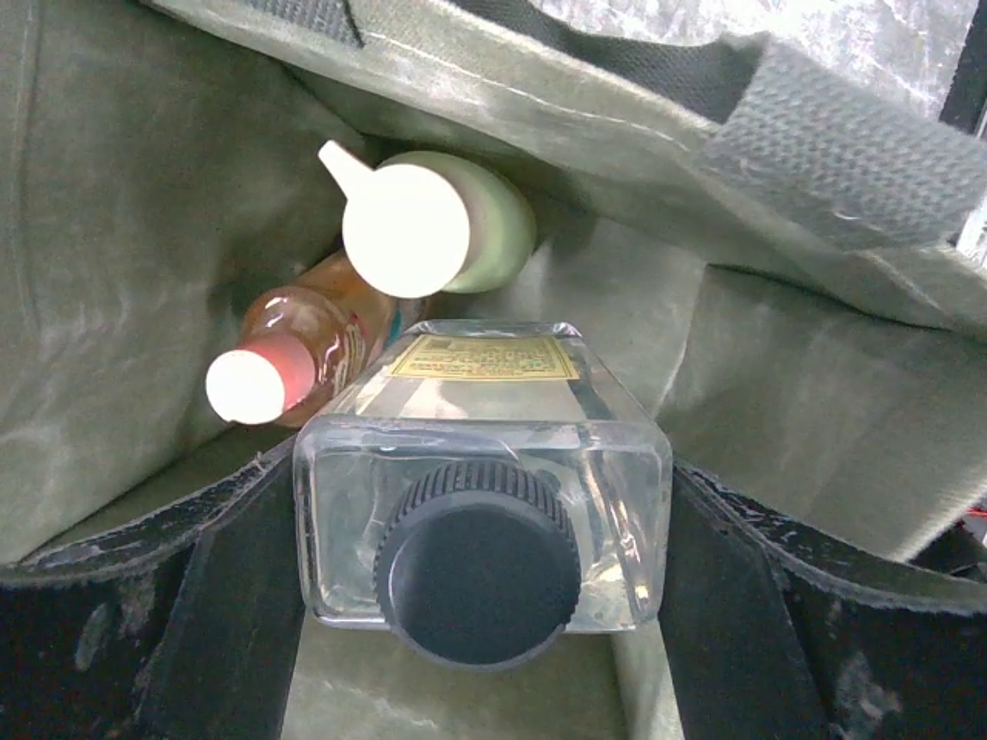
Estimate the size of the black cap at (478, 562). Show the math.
True size ≈ 3.4 cm
Opposite edges: (478, 460), (478, 668)
Size in the image = 668 − 460 = 208 px
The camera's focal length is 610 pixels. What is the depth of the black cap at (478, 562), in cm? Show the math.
Depth = focal length × true size / size in the image = 610 × 3.4 / 208 = 10.0 cm
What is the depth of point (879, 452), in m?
0.144
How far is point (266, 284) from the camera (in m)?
0.305
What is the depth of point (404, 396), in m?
0.131
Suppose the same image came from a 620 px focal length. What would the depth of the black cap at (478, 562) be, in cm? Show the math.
Depth = focal length × true size / size in the image = 620 × 3.4 / 208 = 10.1 cm
